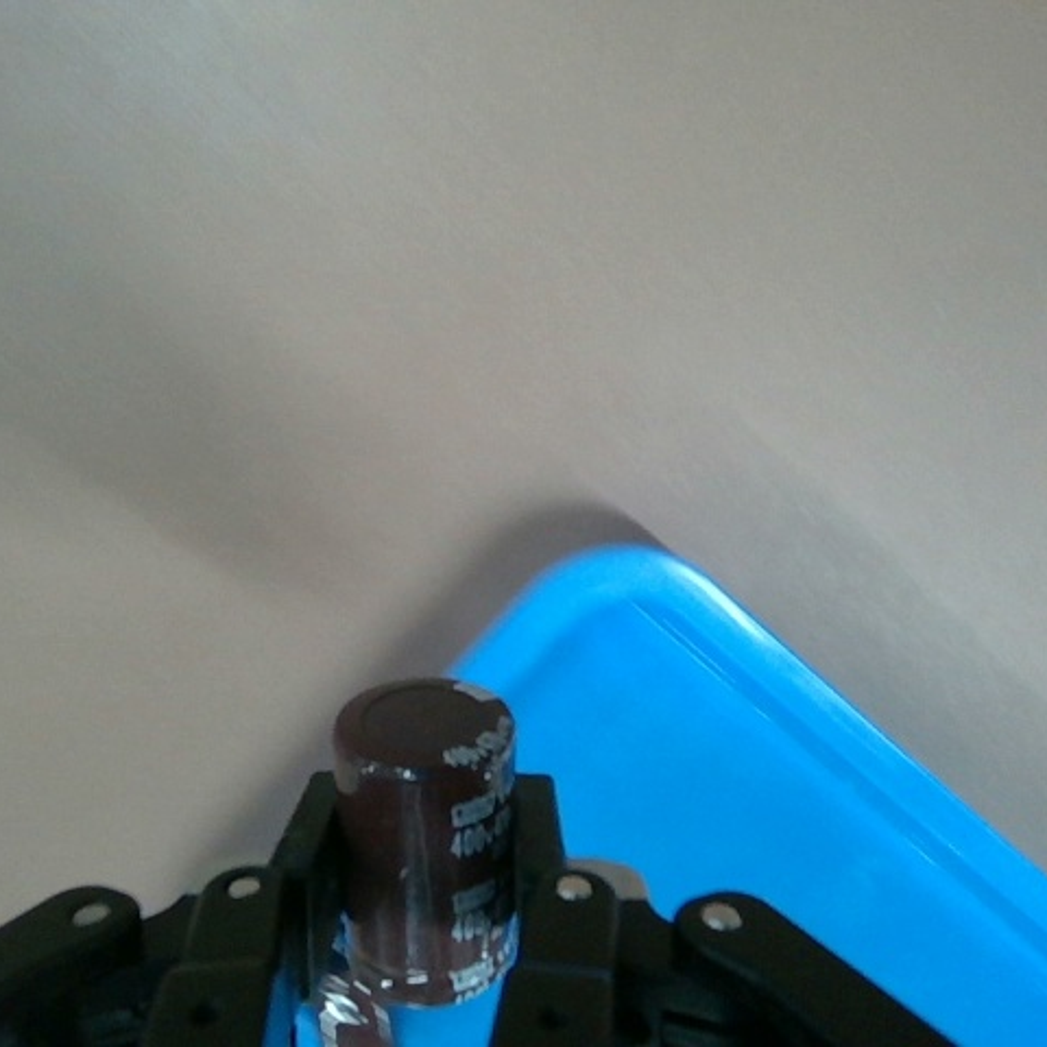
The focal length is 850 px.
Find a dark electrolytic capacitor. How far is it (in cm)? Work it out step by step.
Position in the image: (424, 747)
Edge pixels: (424, 679), (424, 1004)
Apparent span = 1004 - 679 = 325 px
True span ≈ 5.3 cm
Depth = focal length · true span / apparent span = 850 · 5.3 / 325 = 13.9 cm
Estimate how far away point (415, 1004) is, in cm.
13.8
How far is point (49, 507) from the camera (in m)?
0.268
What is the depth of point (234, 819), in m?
0.297
